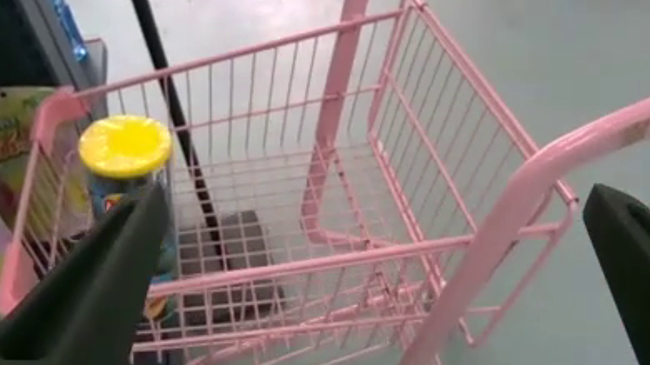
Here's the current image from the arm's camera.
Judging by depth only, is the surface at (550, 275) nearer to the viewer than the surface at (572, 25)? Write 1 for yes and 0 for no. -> 1
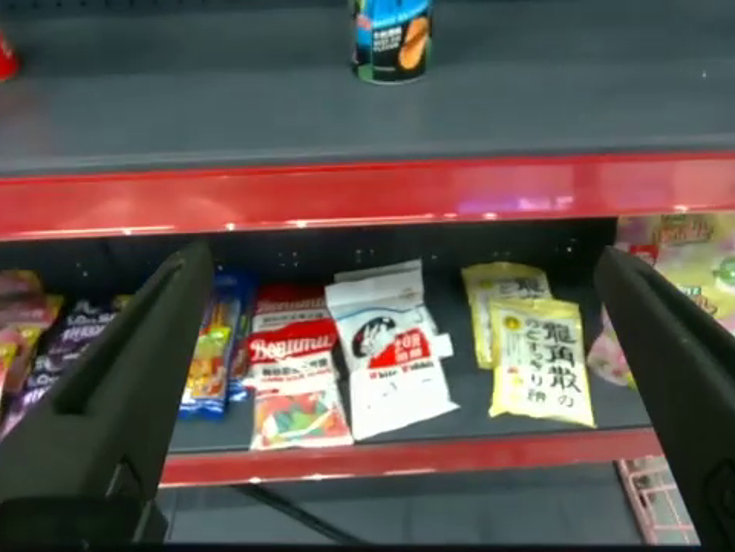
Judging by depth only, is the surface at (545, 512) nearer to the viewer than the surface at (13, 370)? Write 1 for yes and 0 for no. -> 0
